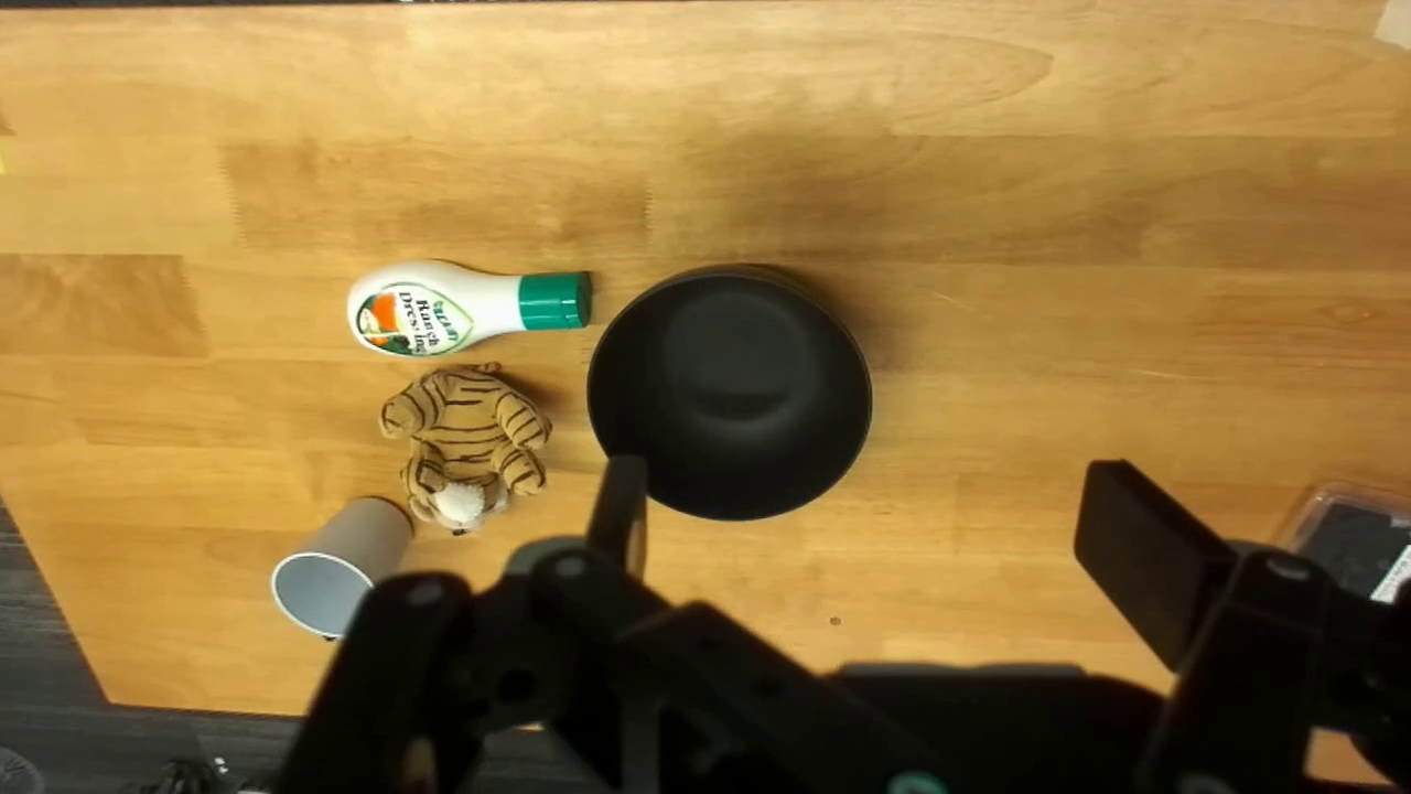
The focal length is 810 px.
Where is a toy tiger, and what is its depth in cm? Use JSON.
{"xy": [467, 424], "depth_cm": 52.2}
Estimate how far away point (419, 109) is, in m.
0.482
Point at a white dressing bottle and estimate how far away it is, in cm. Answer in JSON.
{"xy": [473, 304], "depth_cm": 49.6}
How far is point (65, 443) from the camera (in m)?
0.633
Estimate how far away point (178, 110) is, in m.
0.496
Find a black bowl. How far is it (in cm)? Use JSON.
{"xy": [729, 385], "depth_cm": 54.1}
